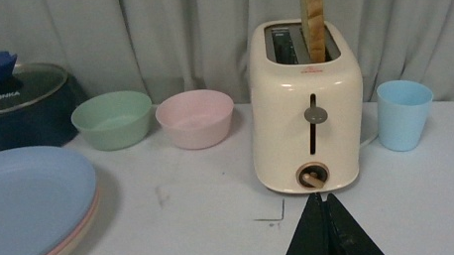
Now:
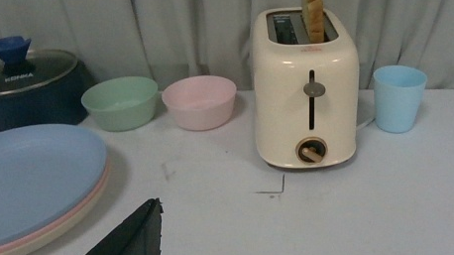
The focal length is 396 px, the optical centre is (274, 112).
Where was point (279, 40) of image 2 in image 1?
[277, 56]
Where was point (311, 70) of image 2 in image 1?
[312, 94]
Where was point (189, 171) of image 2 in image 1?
[184, 195]
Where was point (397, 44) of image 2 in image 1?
[402, 56]
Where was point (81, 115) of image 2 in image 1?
[71, 133]
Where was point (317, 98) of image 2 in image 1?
[319, 124]
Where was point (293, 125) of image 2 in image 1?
[294, 150]
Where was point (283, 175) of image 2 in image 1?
[283, 200]
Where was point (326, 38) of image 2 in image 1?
[328, 56]
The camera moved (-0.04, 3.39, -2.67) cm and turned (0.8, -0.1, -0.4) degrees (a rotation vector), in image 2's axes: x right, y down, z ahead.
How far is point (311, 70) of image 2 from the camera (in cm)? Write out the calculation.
Same point in image 1: (312, 94)
Lens distortion: small
Corrected for the turn = (312, 94) rotated by (-0.8, 0.1, 0.4) degrees = (313, 100)
Shift in y = 100 − 70 = 30 px
Pixels from centre = 100 − 112 = -12 px
Depth = (focal length × move down − pixels from centre × move ahead) / shift = (396 × 3.39 − (-12) × (-2.67)) / 30 = (1342.44 − 32.04) / 30 = 1310.4 / 30 = 43.7 cm
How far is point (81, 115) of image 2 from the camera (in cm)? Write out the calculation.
Same point in image 1: (71, 133)
Lens distortion: small
Corrected for the turn = (71, 133) rotated by (-0.8, 0.1, 0.4) degrees = (72, 137)
Shift in y = 137 − 115 = 22 px
Pixels from centre = 137 − 112 = 25 px
Depth = (focal length × move down − pixels from centre × move ahead) / shift = (396 × 3.39 − 25 × (-2.67)) / 22 = (1342.44 − (-66.75)) / 22 = 1409.19 / 22 = 64.1 cm
